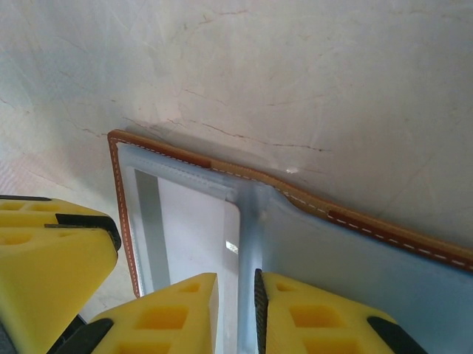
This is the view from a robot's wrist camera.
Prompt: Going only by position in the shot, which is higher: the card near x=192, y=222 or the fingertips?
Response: The card near x=192, y=222

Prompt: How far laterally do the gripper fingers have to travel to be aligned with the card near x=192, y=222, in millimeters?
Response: Left by 16 mm

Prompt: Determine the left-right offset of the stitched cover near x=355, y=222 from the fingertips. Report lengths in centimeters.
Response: Right by 3.0 cm

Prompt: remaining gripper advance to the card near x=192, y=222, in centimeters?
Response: Around 1.7 cm

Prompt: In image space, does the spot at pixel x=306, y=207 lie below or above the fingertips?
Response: Above

